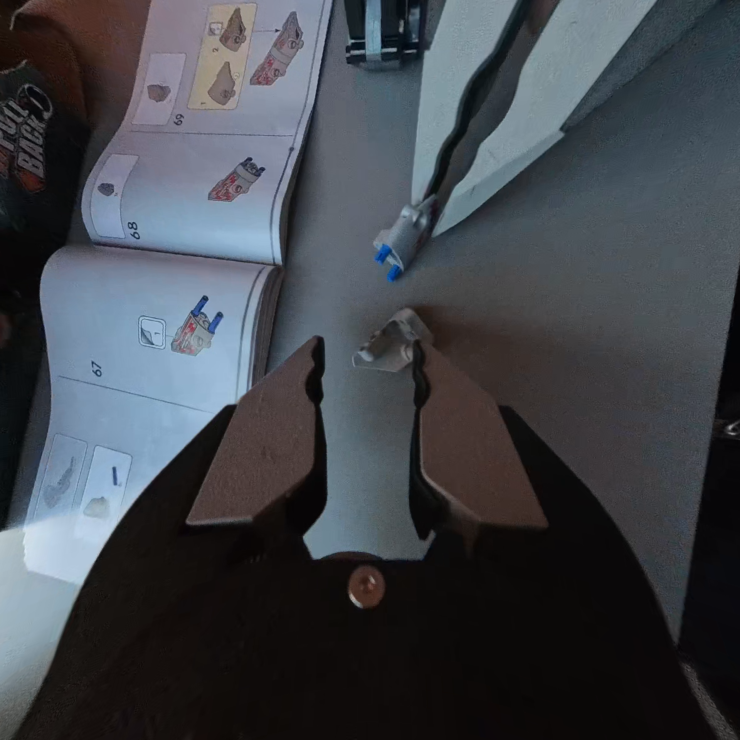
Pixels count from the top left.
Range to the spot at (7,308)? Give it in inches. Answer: Estimated at 7.0 inches.
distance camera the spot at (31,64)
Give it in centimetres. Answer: Looks like 16.1 centimetres.
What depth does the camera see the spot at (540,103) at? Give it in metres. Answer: 0.113 metres.
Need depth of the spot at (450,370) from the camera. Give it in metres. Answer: 0.109 metres.
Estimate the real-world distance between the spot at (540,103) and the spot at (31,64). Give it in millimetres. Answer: Roughly 250 millimetres in a straight line.
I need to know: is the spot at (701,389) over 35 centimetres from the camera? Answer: No
